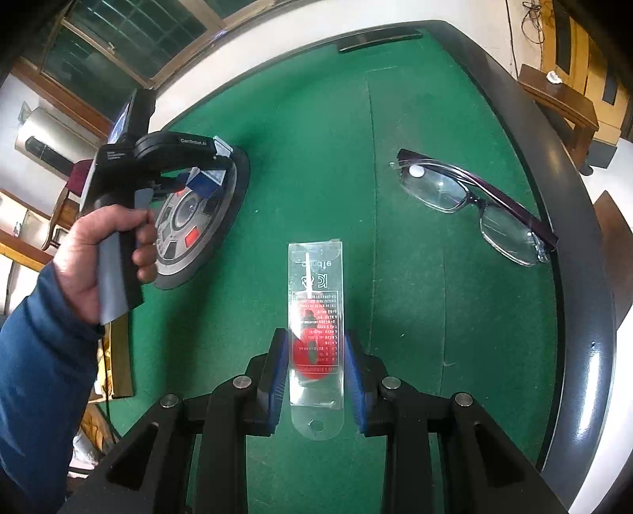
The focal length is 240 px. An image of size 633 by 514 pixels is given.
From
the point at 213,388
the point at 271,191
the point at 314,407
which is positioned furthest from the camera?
the point at 271,191

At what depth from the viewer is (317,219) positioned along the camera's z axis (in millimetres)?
206

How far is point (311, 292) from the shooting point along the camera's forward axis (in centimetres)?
12.5

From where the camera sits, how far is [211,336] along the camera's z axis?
0.720 feet

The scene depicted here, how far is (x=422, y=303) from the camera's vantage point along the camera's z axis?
0.149 meters

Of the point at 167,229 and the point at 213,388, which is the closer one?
the point at 213,388

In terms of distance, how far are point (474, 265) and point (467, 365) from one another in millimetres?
66

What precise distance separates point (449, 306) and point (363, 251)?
0.074 meters

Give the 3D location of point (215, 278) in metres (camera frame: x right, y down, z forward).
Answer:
(-0.100, 0.005, 0.240)

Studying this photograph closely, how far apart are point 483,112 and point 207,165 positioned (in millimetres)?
297

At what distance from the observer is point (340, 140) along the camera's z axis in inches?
8.91

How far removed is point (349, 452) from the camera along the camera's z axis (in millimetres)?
134

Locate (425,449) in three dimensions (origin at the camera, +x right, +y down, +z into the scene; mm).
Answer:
(29, 45, 46)

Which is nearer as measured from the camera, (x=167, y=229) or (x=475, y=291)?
(x=475, y=291)

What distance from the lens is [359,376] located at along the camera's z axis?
8.3cm

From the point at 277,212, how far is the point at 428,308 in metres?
0.160

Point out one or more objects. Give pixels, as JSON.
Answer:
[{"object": "clear blister pack", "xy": [317, 328]}]

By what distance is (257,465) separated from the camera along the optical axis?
157mm
